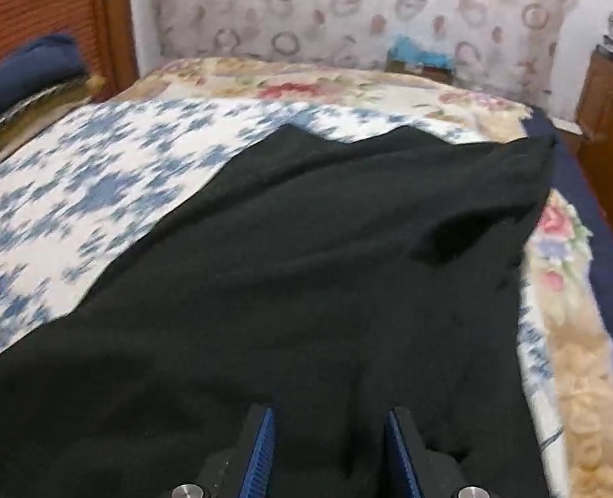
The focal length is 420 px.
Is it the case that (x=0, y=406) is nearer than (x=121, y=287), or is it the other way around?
(x=0, y=406)

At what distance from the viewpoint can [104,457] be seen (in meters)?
0.130

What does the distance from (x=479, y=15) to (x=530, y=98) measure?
1.630ft

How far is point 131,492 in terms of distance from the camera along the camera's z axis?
0.397 feet

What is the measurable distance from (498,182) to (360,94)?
1.129m

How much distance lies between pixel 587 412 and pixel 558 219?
1.522 feet

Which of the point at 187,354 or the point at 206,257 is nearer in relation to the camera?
the point at 187,354

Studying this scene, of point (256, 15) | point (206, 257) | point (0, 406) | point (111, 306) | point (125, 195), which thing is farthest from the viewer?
point (256, 15)

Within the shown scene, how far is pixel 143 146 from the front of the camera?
0.361 meters

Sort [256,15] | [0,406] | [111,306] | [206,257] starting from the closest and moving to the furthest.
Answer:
[0,406]
[111,306]
[206,257]
[256,15]

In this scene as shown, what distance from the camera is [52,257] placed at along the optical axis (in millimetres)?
244

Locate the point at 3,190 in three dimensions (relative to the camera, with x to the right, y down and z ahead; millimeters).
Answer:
(-293, -69, 325)

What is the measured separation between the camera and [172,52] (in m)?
2.122

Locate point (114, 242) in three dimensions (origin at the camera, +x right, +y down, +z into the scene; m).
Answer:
(-0.126, -0.007, 0.255)

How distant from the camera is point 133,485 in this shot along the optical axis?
12.3 centimetres

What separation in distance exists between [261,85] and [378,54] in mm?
919

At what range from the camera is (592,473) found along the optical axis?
1.139 ft

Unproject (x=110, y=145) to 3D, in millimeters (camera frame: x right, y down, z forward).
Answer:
(-193, -108, 371)

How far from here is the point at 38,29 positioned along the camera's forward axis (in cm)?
91.2

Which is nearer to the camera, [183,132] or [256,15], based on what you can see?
[183,132]

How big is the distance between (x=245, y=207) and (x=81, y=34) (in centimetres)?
132.1

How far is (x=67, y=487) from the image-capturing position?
0.399 feet

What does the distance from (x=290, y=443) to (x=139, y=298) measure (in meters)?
0.100
